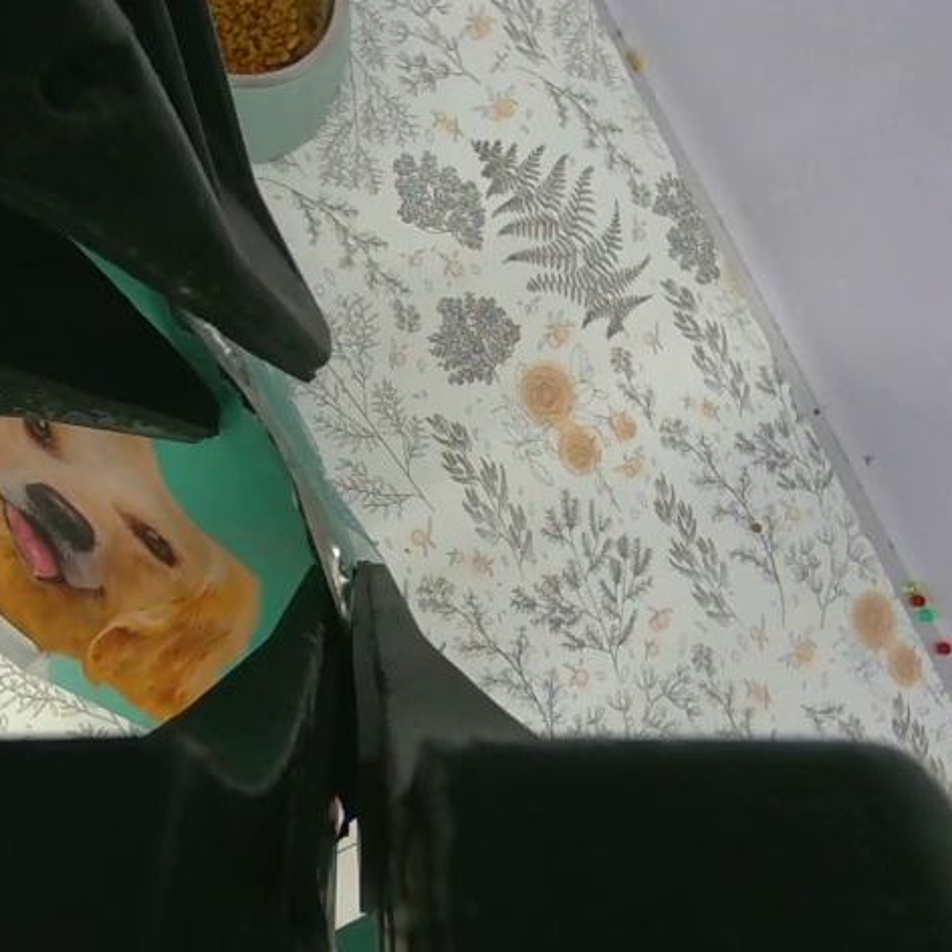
[request] Operator question: is the kibble to the gripper's left in this view? Yes or no?
[reply] Yes
[request] What distance separates the kibble from the camera? Use a full sentence.
[reply] The kibble is at a depth of 0.505m.
